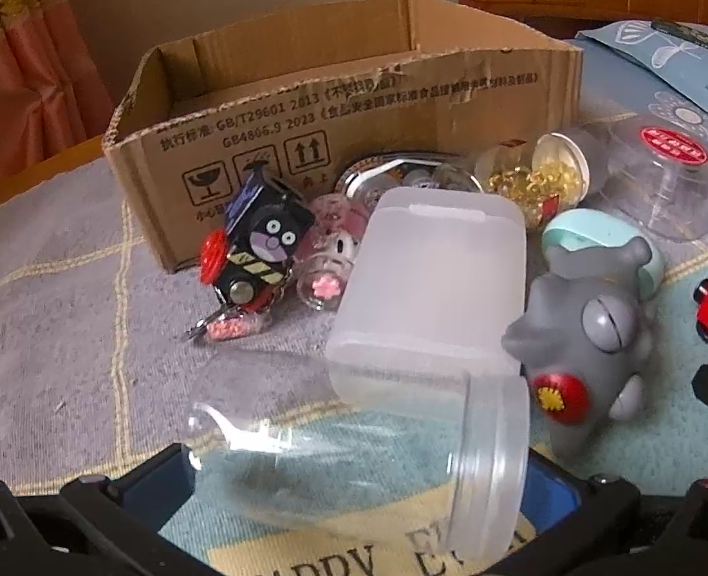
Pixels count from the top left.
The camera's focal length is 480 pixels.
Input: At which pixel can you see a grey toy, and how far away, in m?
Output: <582, 341>, 0.12 m
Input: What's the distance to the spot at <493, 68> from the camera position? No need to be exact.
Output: around 0.22 m
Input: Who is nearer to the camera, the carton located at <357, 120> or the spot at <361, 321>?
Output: the spot at <361, 321>
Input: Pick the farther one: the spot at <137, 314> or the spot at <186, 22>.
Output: the spot at <186, 22>
